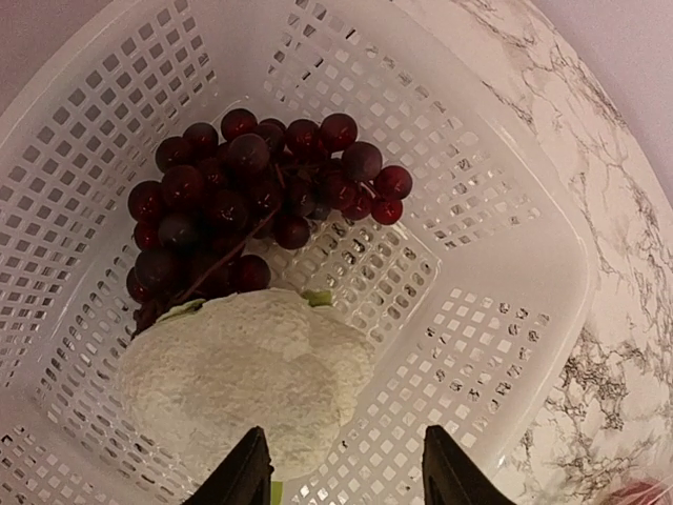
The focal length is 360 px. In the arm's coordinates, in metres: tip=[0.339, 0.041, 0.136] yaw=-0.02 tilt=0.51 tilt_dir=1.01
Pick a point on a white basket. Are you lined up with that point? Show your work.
White basket: pixel (468, 295)
Going straight down, the gripper lands at: (317, 395)
Error right in the picture ≈ 0.109 m
Error up in the picture ≈ 0.030 m
Picture right, in the arm's axes = (cos(yaw), sin(yaw)) = (cos(-0.02), sin(-0.02)) = (1.000, -0.020)
Picture up, in the arm's axes = (-sin(yaw), cos(yaw)) = (0.020, 1.000)
Move = error right × picture right + error up × picture up = 0.109 × (1.000, -0.020) + 0.030 × (0.020, 1.000) = (0.110, 0.028) m
Target = tip + move = (0.339, 0.041) + (0.110, 0.028) = (0.449, 0.069) m
Length of the move = √(0.110² + 0.028²) = 0.114 m
Lined up (within 0.02 m)? 0.114 ≥ 0.02, so no
